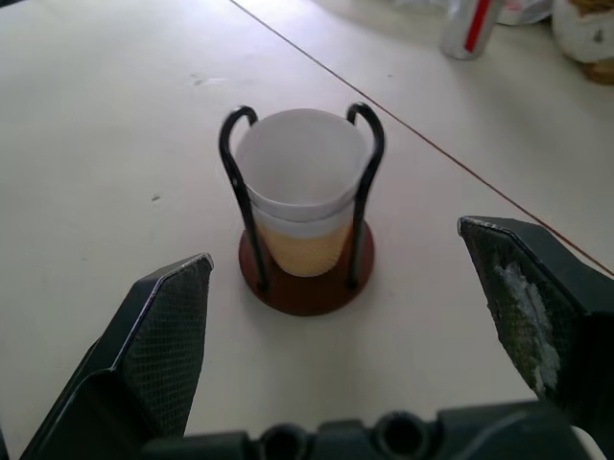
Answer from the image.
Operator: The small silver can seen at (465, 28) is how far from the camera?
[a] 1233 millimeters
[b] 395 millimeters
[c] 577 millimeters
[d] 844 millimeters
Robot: [b] 395 millimeters
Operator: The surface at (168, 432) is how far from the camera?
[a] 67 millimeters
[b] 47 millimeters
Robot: [a] 67 millimeters
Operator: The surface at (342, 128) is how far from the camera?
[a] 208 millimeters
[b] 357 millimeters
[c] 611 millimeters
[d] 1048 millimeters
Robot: [a] 208 millimeters
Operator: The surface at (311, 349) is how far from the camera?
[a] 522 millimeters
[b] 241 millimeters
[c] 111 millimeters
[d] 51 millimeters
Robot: [b] 241 millimeters
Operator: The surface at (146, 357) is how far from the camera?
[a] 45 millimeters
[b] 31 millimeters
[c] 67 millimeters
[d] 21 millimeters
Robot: [c] 67 millimeters
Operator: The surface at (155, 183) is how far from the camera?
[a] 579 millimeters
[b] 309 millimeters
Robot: [b] 309 millimeters
